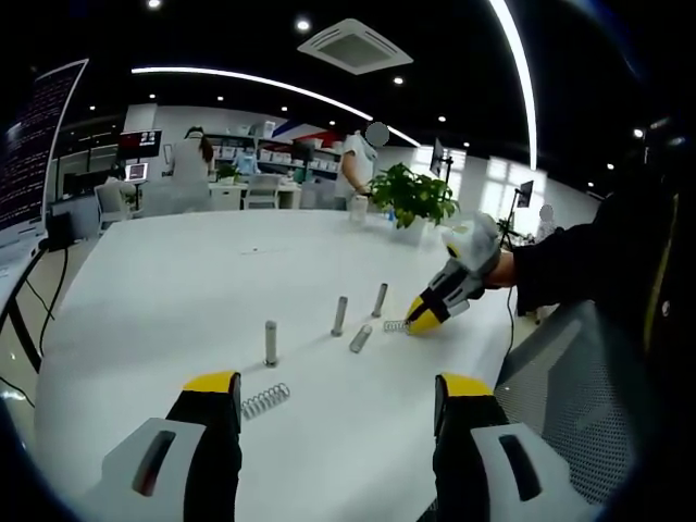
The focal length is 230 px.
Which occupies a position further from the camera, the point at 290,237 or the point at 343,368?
the point at 290,237

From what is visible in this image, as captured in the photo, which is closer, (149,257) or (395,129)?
(149,257)

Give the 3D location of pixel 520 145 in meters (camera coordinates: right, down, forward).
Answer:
(3.879, -2.726, 3.366)

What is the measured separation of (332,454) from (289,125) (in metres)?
6.887

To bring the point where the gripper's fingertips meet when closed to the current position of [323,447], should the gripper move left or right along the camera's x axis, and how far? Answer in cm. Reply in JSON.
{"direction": "left", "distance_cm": 2.1}

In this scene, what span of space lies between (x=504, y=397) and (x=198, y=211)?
4.914ft

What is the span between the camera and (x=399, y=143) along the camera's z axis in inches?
226.26

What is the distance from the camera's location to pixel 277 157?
5.250 m

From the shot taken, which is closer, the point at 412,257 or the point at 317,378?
the point at 317,378

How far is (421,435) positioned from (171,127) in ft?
20.951

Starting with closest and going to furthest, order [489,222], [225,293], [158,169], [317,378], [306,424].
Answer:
[306,424] → [317,378] → [489,222] → [225,293] → [158,169]

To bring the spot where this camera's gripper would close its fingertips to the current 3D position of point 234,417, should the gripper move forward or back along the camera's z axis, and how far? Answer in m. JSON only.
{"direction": "back", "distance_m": 0.042}

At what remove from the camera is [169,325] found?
24.5 centimetres

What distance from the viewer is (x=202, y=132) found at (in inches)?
70.78

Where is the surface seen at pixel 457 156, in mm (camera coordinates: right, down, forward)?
(2927, -2919, 4891)

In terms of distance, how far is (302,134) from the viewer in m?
5.743

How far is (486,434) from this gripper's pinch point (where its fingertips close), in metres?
0.079

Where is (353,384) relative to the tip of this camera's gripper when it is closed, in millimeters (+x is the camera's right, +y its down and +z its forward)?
(8, 70, 119)

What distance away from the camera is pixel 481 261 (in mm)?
271

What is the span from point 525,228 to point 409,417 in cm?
482.7

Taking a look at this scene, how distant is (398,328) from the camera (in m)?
0.352

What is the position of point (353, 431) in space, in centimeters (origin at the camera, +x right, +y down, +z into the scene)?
(1.0, 15.1, 17.6)

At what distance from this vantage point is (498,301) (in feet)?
1.726

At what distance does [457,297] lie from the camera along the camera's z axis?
30.1 cm

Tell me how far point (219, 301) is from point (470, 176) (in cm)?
606.3

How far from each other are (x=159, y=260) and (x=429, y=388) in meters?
0.579

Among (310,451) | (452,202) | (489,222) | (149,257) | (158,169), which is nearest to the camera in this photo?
(310,451)
